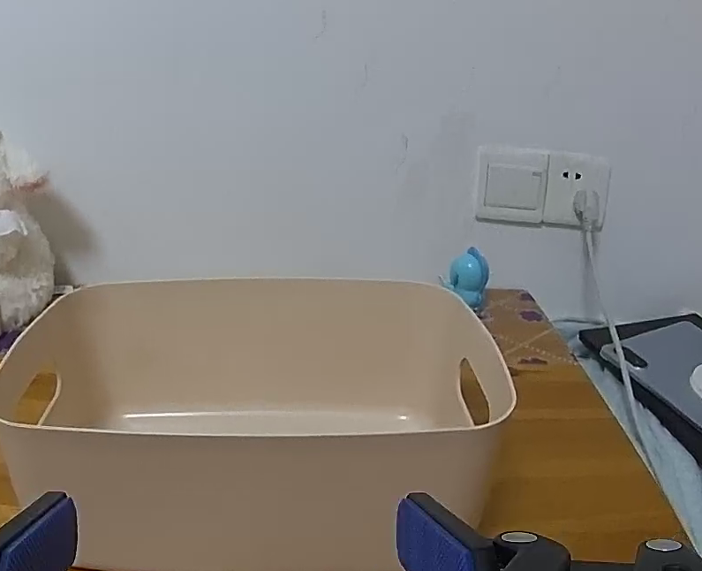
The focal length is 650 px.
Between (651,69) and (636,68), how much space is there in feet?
0.07

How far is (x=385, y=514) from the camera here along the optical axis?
13.05 inches

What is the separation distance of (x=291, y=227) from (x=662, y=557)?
711 mm

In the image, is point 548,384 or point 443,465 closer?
point 443,465

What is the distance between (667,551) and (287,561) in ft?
0.95

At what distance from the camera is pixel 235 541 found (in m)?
0.33

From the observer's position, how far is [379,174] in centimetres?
76.4

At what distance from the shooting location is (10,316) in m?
0.65

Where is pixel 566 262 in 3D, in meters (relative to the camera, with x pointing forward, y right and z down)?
(0.821, 0.278, -0.034)

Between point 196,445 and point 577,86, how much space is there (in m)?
0.64

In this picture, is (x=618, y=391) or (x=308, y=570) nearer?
(x=308, y=570)

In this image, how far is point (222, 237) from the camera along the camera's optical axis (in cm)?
77.6

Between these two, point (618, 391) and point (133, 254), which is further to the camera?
point (133, 254)

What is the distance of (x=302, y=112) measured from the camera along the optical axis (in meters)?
0.73

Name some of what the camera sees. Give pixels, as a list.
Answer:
- cable (586, 199)

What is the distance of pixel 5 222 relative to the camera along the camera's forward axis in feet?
2.08

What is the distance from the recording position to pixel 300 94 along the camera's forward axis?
721mm

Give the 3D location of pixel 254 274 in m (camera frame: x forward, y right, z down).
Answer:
(0.796, -0.116, -0.014)
